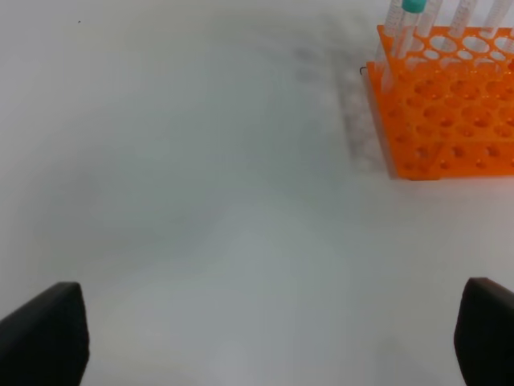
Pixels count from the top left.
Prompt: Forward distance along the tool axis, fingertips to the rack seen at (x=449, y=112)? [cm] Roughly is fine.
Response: 36 centimetres.

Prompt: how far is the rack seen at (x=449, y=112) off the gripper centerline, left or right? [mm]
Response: Right by 179 millimetres.

